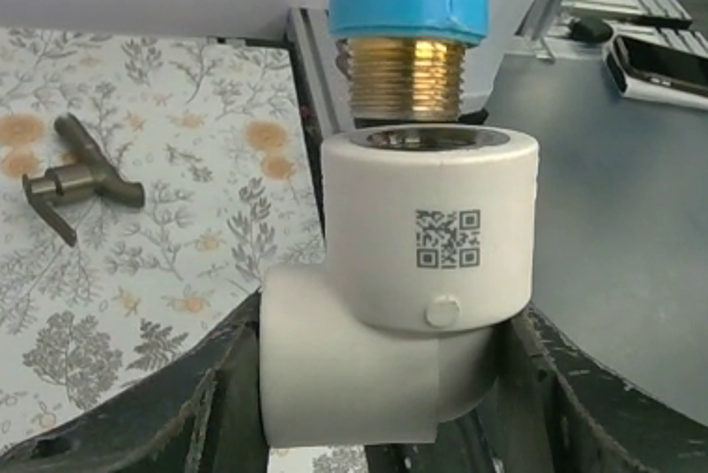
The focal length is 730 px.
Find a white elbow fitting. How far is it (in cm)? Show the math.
Location: (376, 333)
Endpoints: (388, 442), (404, 126)
Size in the image = √((404 - 388)² + (442 - 126)²) = 316 px
Physical size ≈ 5.5 cm
Depth = focal length · physical size / size in the image = 730 · 5.5 / 316 = 12.7 cm
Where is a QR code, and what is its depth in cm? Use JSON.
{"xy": [447, 234], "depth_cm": 11.5}
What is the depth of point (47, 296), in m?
0.499
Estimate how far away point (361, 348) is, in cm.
12.2
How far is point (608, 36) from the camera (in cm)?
92.9
